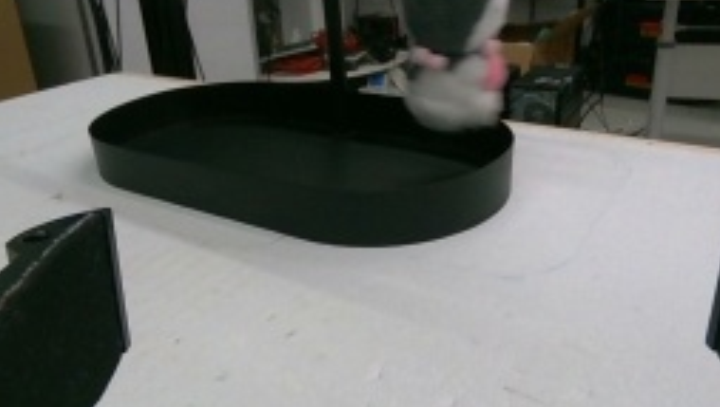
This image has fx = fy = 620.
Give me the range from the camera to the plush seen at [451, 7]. About 34.6 cm
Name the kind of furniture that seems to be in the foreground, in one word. Table
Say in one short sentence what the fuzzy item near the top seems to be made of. It seems to be made of soft, plush fabric.
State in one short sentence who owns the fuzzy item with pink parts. I can't tell from the photo who owns it.
